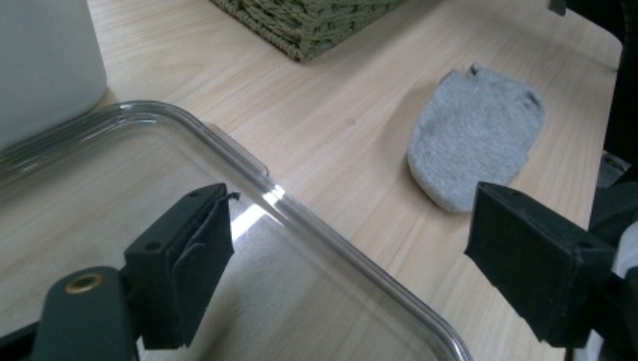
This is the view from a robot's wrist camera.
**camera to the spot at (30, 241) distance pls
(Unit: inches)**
4.7 inches.

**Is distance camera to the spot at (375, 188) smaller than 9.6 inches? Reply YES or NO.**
YES.

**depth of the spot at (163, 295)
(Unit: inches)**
2.5 inches.

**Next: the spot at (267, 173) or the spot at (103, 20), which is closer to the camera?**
The spot at (267, 173).

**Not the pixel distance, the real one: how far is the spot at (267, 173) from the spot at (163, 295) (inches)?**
4.0 inches.

